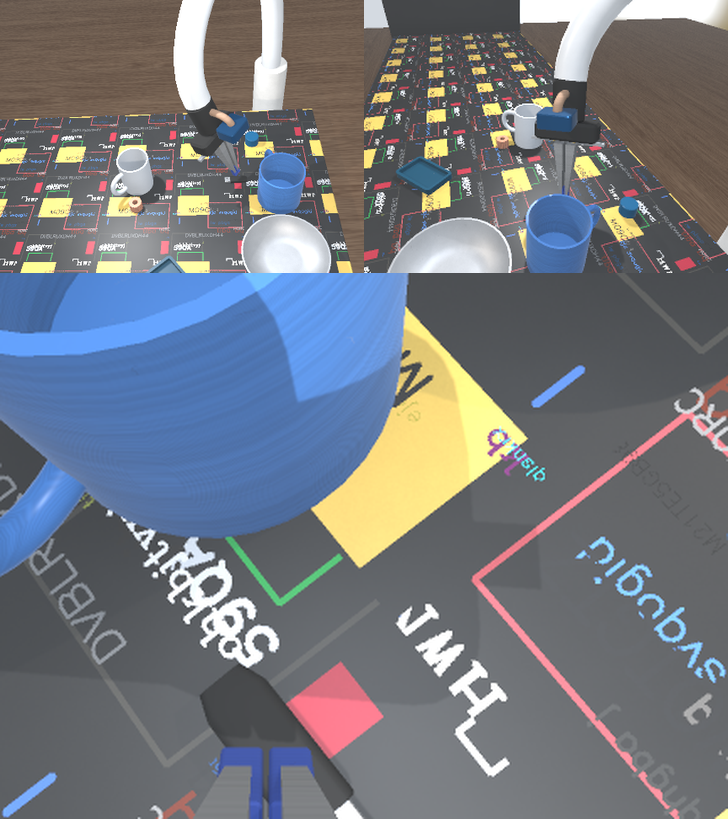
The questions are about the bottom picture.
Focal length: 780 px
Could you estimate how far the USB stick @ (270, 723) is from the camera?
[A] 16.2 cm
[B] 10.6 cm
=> A
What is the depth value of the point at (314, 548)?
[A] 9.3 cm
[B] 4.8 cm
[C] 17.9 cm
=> C
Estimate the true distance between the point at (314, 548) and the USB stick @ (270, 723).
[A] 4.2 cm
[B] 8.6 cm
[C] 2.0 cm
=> A
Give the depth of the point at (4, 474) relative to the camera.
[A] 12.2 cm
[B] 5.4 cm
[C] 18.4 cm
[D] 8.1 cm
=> C
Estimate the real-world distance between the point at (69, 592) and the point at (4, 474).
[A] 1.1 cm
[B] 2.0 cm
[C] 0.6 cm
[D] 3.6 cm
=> D
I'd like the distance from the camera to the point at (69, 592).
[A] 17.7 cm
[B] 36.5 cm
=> A
